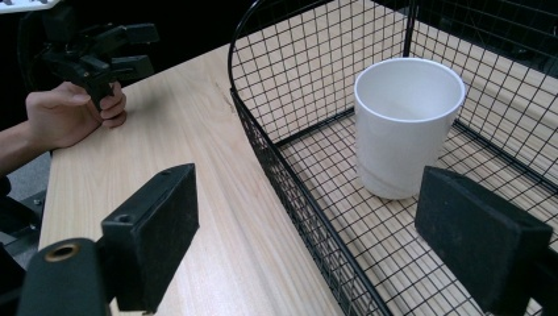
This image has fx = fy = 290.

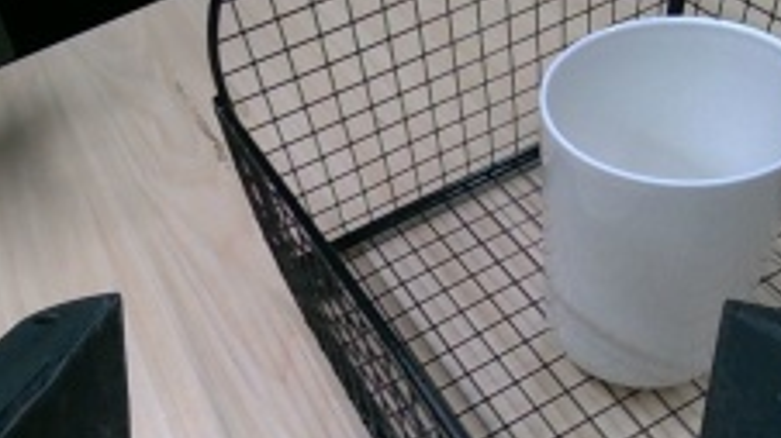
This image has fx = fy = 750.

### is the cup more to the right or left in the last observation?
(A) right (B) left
(A)

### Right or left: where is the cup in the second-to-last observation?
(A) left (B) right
(B)

